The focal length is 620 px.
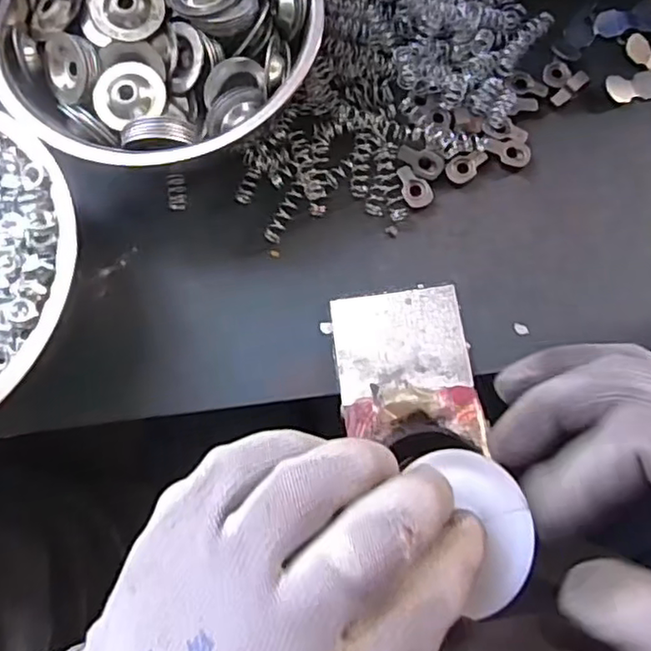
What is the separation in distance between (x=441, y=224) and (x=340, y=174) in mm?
71

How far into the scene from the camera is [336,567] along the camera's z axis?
16.7 centimetres

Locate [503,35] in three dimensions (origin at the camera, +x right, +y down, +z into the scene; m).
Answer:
(0.120, -0.195, 0.382)

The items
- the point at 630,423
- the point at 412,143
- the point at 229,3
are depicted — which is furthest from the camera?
the point at 412,143

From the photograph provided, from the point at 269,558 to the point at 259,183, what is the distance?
0.263 metres

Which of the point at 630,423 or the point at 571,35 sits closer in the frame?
the point at 630,423

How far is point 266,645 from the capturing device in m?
0.167

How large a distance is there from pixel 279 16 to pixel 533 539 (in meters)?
0.293

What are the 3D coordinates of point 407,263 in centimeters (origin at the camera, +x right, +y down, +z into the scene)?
(5.2, -4.1, 37.9)

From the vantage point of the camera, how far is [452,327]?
36.3 cm

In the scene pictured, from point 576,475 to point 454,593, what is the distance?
0.173 ft

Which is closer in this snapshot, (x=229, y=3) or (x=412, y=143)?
(x=229, y=3)

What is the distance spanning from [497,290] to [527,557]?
0.187 metres

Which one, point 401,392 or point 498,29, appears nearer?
point 401,392

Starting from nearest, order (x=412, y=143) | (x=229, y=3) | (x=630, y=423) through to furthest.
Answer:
(x=630, y=423) → (x=229, y=3) → (x=412, y=143)

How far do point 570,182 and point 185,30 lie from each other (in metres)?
0.251

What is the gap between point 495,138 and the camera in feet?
1.238

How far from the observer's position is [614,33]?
0.387 m

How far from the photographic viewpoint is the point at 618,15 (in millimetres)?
388

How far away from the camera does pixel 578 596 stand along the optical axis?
178 millimetres

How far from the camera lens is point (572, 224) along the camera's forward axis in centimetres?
37.5

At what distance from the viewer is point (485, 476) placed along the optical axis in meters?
0.221

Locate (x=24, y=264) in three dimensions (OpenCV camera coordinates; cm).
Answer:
(-14.4, -3.2, 31.0)
